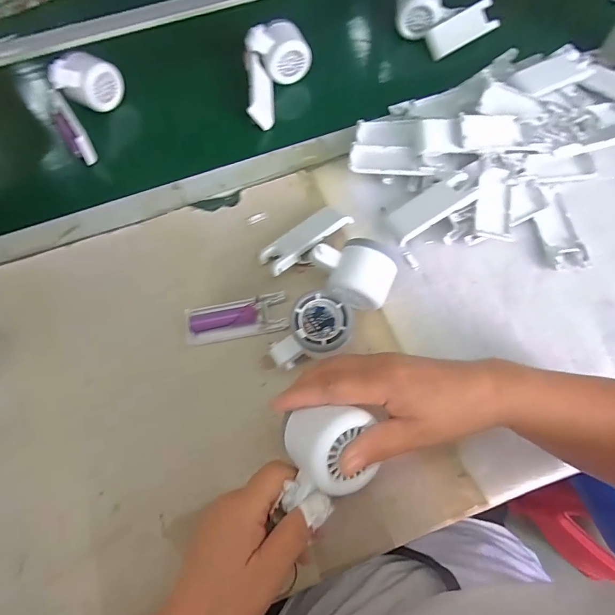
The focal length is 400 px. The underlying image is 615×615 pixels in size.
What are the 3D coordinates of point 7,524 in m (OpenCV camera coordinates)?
(-0.263, 0.191, 0.348)

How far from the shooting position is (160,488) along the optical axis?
0.360 metres

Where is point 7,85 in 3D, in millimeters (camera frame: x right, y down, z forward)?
(-572, -424, 756)

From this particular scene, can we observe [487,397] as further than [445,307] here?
No

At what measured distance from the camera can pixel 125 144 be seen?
0.563m

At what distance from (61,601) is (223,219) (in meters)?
0.385

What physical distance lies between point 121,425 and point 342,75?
1.783 feet

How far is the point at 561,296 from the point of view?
1.349 feet

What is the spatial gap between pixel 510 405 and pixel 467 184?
0.267m

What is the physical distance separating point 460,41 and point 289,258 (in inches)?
16.35

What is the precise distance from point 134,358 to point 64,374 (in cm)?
6.9

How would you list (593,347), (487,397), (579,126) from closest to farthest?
1. (487,397)
2. (593,347)
3. (579,126)

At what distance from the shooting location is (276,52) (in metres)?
0.507

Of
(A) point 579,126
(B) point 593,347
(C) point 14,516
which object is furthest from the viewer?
(A) point 579,126

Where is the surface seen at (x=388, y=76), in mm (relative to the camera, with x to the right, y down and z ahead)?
(118, -337, 577)

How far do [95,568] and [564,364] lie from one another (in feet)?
1.529

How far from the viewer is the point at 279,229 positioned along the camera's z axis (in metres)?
0.458

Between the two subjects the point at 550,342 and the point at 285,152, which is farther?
the point at 285,152

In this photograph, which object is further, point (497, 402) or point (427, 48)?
point (427, 48)

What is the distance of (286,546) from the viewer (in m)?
0.241

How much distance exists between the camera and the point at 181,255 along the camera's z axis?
0.438 metres

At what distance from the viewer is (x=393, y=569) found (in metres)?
0.363

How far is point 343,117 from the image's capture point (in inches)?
23.75
